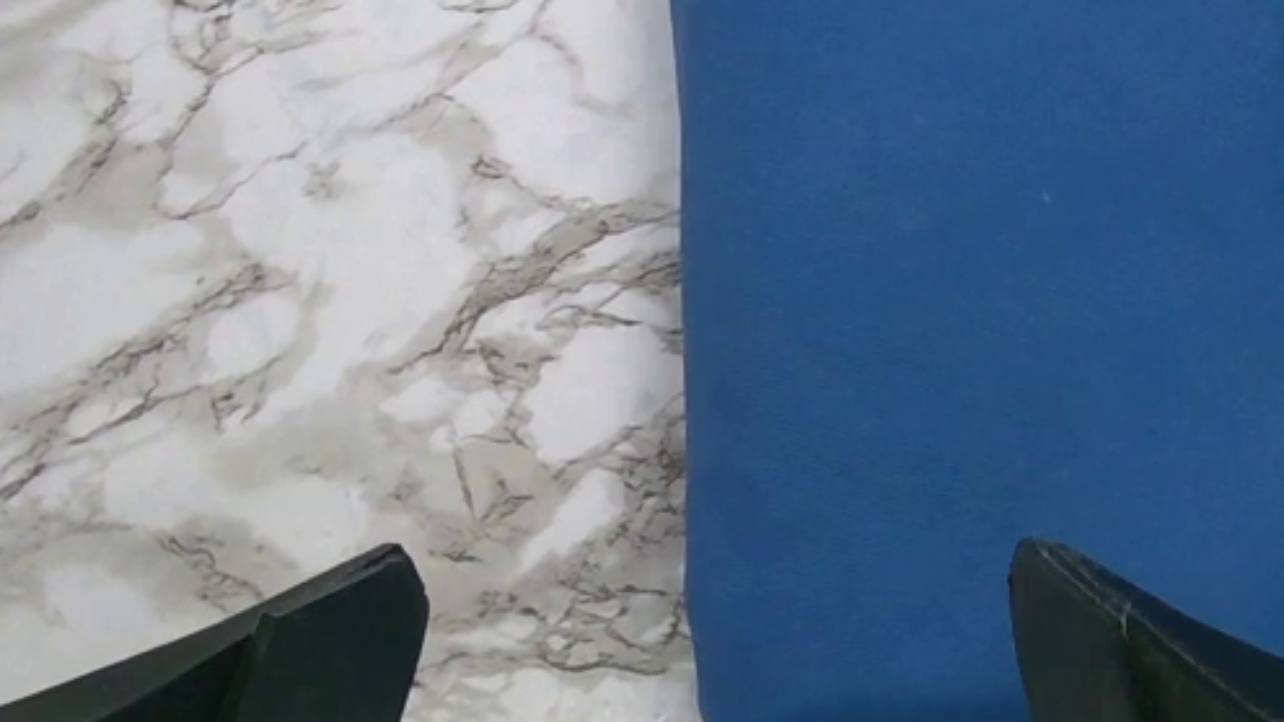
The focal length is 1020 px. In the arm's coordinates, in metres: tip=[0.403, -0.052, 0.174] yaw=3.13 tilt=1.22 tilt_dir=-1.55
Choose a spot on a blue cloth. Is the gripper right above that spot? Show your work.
Blue cloth: at (1083, 104)
Where the gripper would land: (768, 659)
Offset right in the picture ≈ 0.084 m
Offset up in the picture ≈ 0.136 m
Picture right, in the arm's axes = (cos(yaw), sin(yaw)) = (cos(3.13), sin(3.13)) = (-1.000, 0.012)
Picture up, in the arm's axes = (-sin(yaw), cos(yaw)) = (-0.012, -1.000)
Move = offset right · picture right + offset up · picture up = 0.084 · (-1.000, 0.012) + 0.136 · (-0.012, -1.000) = (-0.086, -0.135) m
Goal = tip + move = (0.403, -0.052) + (-0.086, -0.135) = (0.317, -0.187) m
Distance to move = √((-0.086)² + (-0.135)²) = 0.160 m
Lined up (within 0.02 m)? 0.160 ≥ 0.02, so no
